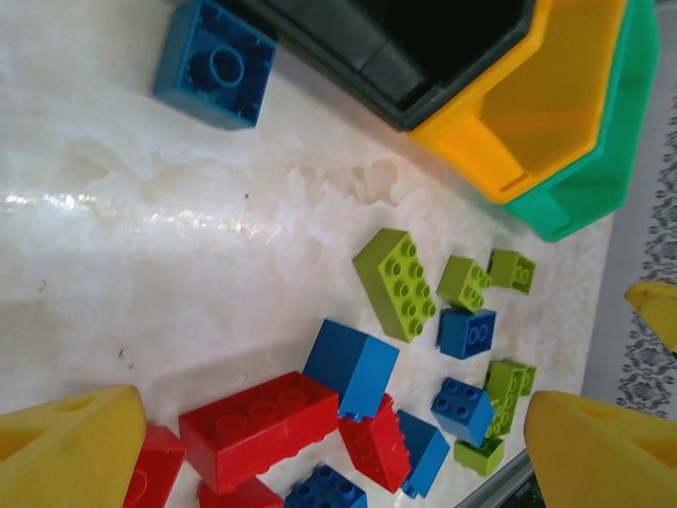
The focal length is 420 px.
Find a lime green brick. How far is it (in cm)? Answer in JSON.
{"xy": [388, 267], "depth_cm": 22.5}
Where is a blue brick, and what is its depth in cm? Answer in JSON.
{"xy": [217, 58], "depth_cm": 14.6}
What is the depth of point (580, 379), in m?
0.65
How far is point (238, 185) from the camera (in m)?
0.18
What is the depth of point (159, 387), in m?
0.17
